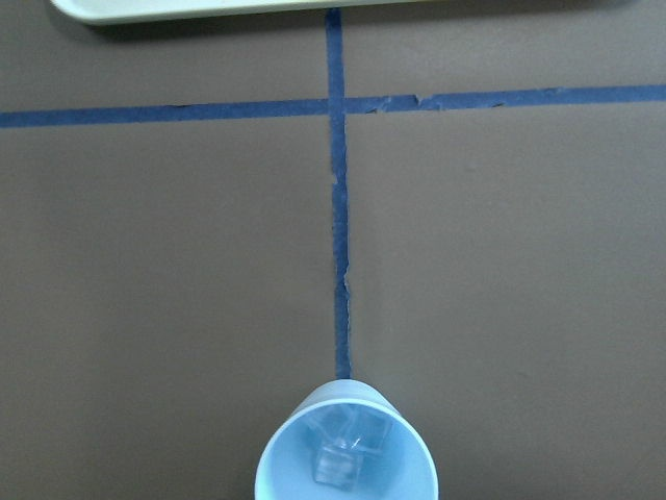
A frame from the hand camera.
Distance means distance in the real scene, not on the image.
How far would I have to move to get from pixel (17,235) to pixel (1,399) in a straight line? Around 100 mm.
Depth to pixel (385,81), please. Around 292 mm.
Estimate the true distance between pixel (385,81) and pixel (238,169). Around 104 mm.
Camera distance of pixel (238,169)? Around 292 mm.
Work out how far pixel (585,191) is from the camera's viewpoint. Around 287 mm.
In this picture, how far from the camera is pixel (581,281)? Around 285 mm.
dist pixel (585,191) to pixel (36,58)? Around 345 mm.
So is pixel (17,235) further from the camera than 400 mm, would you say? Nope.
